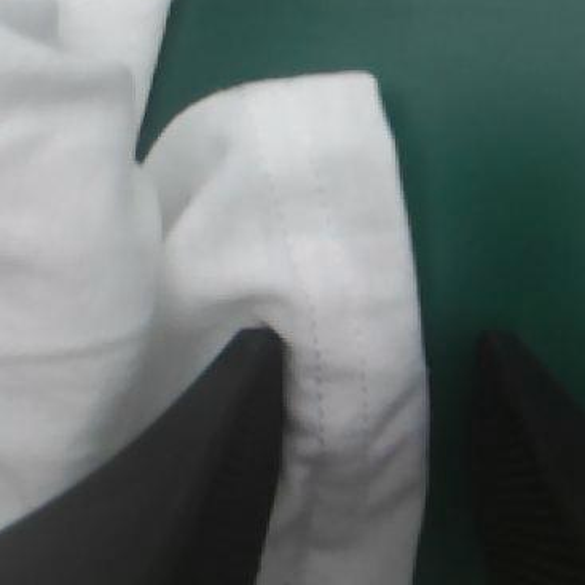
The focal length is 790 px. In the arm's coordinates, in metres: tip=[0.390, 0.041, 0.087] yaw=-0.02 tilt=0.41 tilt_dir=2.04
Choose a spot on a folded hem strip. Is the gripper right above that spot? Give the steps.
Folded hem strip: pixel (338, 246)
Where the gripper would land: (376, 385)
Error right in the picture ≈ -0.004 m
Error up in the picture ≈ 0.023 m
Picture right, in the arm's axes = (cos(yaw), sin(yaw)) = (cos(-0.02), sin(-0.02)) = (1.000, -0.020)
Picture up, in the arm's axes = (-sin(yaw), cos(yaw)) = (0.020, 1.000)
Move = error right * picture right + error up * picture up = -0.004 * (1.000, -0.020) + 0.023 * (0.020, 1.000) = (-0.004, 0.023) m
New position = tip + move = (0.390, 0.041) + (-0.004, 0.023) = (0.386, 0.064) m
Distance to move = sqrt((-0.004)^2 + 0.023^2) = 0.023 m
Lined up (within 0.02 m)? 0.023 >= 0.02, so no
